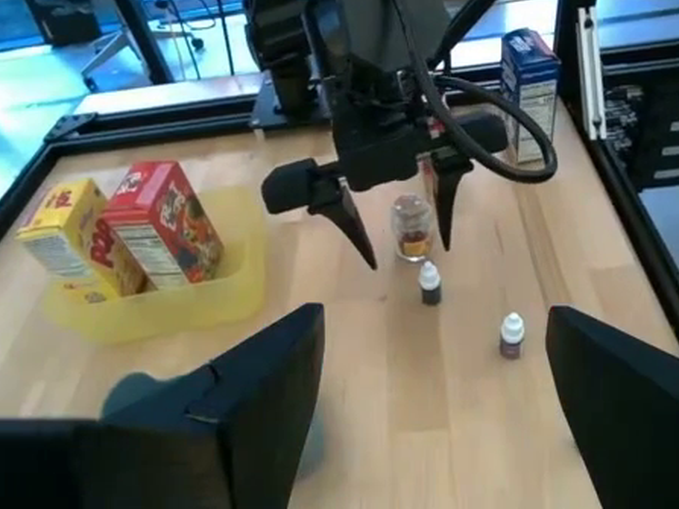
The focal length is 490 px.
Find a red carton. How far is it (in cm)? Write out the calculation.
Location: (157, 218)
Edge pixels: (126, 247), (200, 206)
Span in pixels = √((200 − 126)² + (247 − 206)²) = 85 px
True span ≈ 7.8 cm
Distance = focal length × true span / span in pixels = 490 × 7.8 / 85 = 45.0 cm
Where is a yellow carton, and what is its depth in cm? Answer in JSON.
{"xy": [66, 234], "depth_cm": 40.1}
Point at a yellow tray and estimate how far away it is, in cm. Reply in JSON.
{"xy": [221, 301], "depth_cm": 43.6}
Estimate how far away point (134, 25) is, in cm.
201.8
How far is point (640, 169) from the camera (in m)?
0.727
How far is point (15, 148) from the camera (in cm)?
247.3
